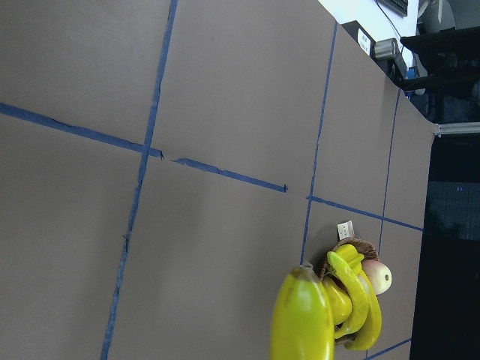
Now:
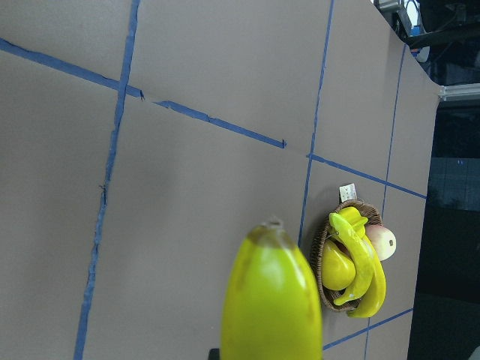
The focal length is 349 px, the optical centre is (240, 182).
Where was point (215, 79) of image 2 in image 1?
[225, 136]
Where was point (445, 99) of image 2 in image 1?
[439, 136]
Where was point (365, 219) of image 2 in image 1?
[361, 256]
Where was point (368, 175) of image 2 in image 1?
[365, 212]
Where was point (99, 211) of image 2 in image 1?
[122, 258]
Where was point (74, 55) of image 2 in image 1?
[107, 126]
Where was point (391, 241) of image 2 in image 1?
[386, 276]
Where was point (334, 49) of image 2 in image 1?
[332, 99]
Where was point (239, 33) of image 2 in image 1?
[246, 94]
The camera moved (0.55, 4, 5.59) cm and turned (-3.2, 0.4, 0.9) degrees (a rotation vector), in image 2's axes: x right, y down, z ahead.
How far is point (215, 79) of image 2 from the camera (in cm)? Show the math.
Same point in image 1: (225, 136)
Lens distortion: small
Corrected for the turn = (225, 136) rotated by (3.2, -0.4, -0.9) degrees = (222, 116)
Disparity in y = 116 − 79 = 37 px
Pixels from centre = 116 − 182 = -66 px
Depth = (focal length × move down − pixels from centre × move ahead) ÷ disparity = (349 × 4 − (-66) × 5.59) ÷ 37 = (1396 − (-368.94)) ÷ 37 = 1764.94 ÷ 37 = 47.7 cm
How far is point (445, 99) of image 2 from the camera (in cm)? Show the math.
Same point in image 1: (439, 136)
Lens distortion: small
Corrected for the turn = (439, 136) rotated by (3.2, -0.4, -0.9) degrees = (437, 113)
Disparity in y = 113 − 99 = 14 px
Pixels from centre = 113 − 182 = -69 px
Depth = (focal length × move down − pixels from centre × move ahead) ÷ disparity = (349 × 4 − (-69) × 5.59) ÷ 14 = (1396 − (-385.71)) ÷ 14 = 1781.71 ÷ 14 = 127.3 cm
